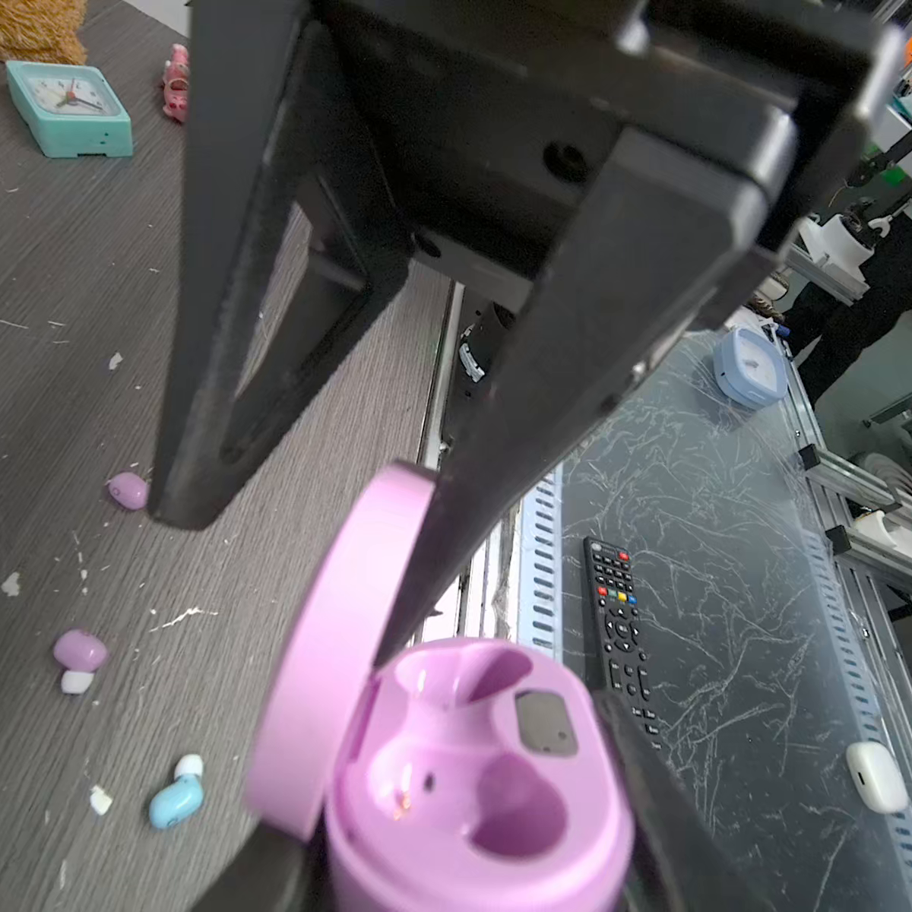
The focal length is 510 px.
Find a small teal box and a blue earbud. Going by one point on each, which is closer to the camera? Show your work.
Small teal box: at (67, 102), depth ≈ 37.4 cm
Blue earbud: at (178, 799), depth ≈ 23.2 cm
Depths: 23.2 < 37.4
Closer to the camera: blue earbud
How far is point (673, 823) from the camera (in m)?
0.065
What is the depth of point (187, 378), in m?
0.081
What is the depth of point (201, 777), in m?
0.247
